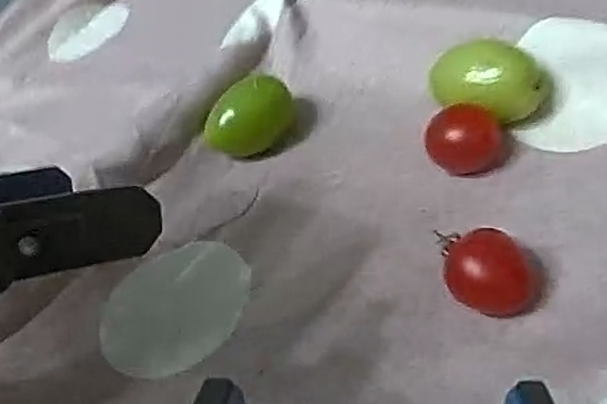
Would the red tomato seen at (463,140) go between two walls 1 cm apart? -> No.
Give the true size of the green fruit seen at (493,76) along its longest axis. Answer in a sentence. -> The estimate for the length of the green fruit seen at (493,76) is 5.0 cm.
